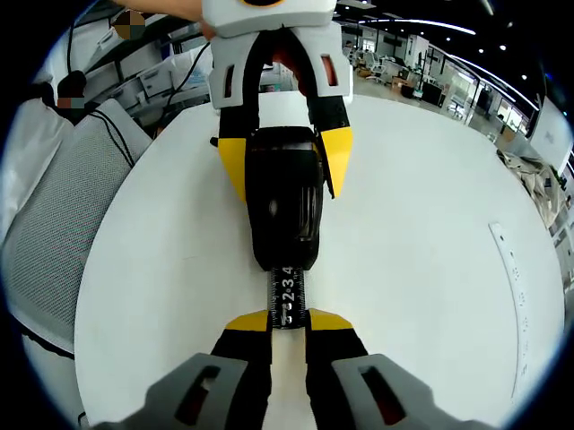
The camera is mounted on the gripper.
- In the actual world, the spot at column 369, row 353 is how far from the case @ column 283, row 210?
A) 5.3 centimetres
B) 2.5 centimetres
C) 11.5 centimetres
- C
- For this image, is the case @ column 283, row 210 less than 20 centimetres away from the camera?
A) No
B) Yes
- B
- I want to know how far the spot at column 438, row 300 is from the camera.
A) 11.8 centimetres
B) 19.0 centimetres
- A
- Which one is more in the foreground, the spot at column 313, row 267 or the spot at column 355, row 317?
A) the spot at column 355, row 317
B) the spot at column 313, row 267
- A
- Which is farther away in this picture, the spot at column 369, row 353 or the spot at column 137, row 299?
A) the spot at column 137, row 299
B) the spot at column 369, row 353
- A
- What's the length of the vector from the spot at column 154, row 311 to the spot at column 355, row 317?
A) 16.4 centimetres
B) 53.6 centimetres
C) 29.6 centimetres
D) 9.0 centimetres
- A
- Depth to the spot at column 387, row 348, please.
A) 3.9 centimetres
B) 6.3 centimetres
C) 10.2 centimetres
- C
